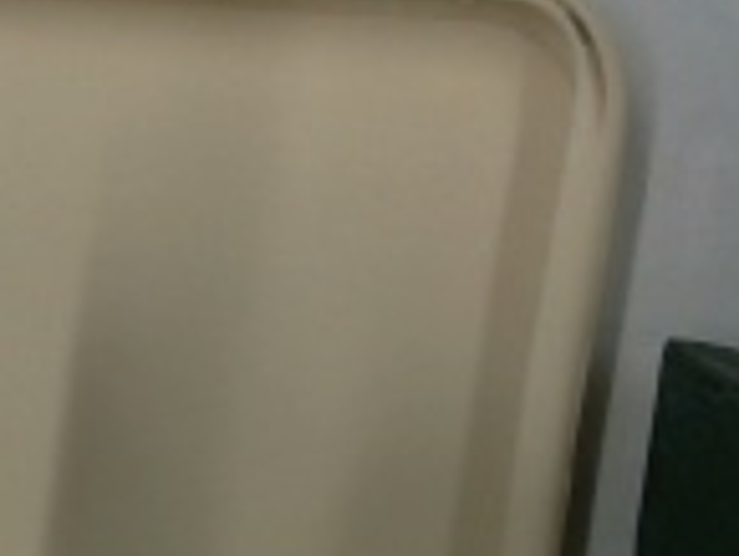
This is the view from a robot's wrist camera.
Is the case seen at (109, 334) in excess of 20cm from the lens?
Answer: No
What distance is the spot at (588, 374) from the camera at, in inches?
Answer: Approximately 4.5in
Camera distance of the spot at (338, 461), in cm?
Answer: Approximately 11.9cm
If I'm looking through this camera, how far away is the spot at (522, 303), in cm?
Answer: Approximately 11.7cm
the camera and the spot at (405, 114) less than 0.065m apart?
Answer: No
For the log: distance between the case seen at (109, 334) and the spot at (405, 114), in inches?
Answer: Approximately 1.6in
